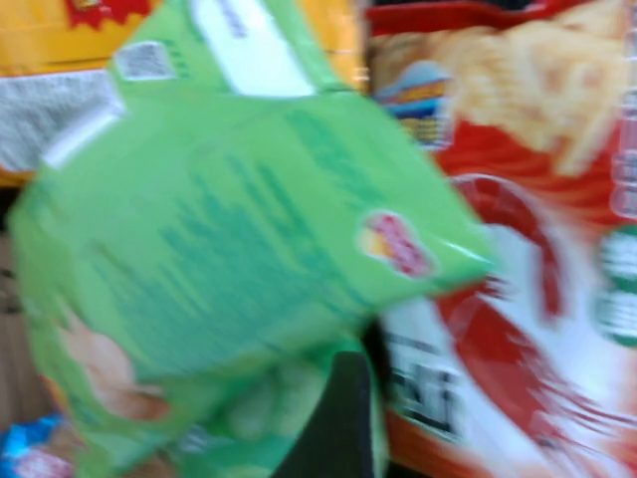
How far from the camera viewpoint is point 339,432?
82 mm

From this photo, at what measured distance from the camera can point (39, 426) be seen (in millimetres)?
280

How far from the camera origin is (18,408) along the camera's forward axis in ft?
0.927

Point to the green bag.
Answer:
[230,228]

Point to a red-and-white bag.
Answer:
(519, 329)

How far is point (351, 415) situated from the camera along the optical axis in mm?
87

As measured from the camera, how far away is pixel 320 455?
0.077 m

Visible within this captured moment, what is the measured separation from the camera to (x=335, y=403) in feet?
0.295

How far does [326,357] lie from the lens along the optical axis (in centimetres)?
20.5
